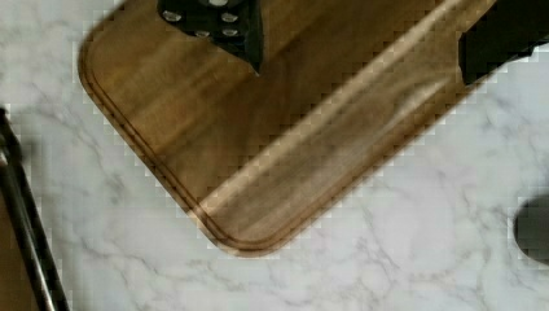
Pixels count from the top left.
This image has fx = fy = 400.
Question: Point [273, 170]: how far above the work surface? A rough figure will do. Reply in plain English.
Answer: Its height is 16 mm.

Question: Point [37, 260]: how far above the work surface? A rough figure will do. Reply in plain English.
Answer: Its height is 84 mm.

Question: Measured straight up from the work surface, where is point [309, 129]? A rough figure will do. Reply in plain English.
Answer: Its height is 17 mm.

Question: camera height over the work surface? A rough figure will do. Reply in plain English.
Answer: It's 418 mm up.

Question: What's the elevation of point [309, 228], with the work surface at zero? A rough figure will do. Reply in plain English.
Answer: Its height is 0 mm.

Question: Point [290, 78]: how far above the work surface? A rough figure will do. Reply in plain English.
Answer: It's 17 mm up.

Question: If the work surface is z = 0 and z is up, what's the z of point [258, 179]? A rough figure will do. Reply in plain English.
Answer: It's 16 mm up.

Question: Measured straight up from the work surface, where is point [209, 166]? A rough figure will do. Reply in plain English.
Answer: Its height is 16 mm.

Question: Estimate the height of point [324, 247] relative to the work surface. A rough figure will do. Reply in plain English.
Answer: It's 0 mm up.

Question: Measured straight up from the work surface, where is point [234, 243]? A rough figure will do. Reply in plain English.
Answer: It's 16 mm up.

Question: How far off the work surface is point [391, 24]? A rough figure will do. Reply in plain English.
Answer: It's 19 mm up.

